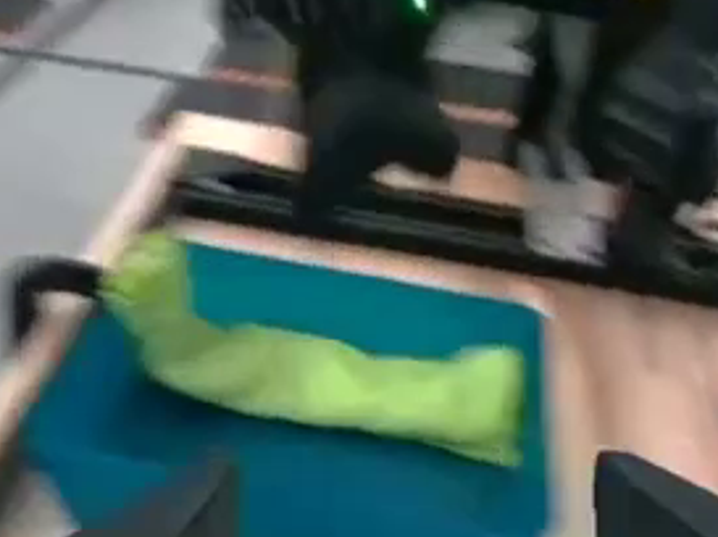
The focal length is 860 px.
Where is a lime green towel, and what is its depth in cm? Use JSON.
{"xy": [290, 377], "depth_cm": 50.2}
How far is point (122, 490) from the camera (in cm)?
39.8
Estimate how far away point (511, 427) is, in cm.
49.2
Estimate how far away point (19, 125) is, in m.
2.456
